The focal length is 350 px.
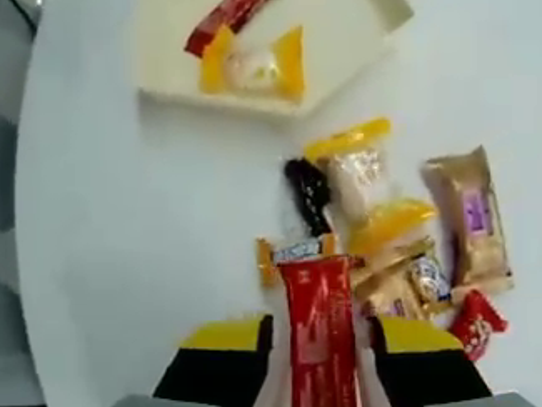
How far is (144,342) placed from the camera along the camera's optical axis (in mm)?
194

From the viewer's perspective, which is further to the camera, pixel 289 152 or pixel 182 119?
pixel 182 119

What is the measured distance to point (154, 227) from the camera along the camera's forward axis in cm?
21.6

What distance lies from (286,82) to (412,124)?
8.7 centimetres

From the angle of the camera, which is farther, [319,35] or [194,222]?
[319,35]

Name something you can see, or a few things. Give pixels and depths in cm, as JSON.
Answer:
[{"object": "yellow-ended packet", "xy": [244, 65], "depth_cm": 21.8}, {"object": "red snack bar", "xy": [319, 347], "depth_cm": 12.5}]

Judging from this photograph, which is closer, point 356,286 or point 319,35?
point 356,286

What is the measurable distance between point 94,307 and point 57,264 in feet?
0.150

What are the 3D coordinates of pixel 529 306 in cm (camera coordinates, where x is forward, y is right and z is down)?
(16.3, 14.8, 6.7)

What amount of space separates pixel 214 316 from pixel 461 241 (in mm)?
143

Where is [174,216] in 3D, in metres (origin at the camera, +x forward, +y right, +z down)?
(0.217, -0.061, 0.009)

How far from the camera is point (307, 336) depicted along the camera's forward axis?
0.128 metres

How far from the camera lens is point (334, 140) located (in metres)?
0.192

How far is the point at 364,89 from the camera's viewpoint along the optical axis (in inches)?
8.86

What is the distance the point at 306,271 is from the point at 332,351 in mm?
35

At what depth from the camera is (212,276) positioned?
0.660 feet

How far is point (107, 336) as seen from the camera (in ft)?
0.650

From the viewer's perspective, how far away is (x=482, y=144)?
0.199 meters
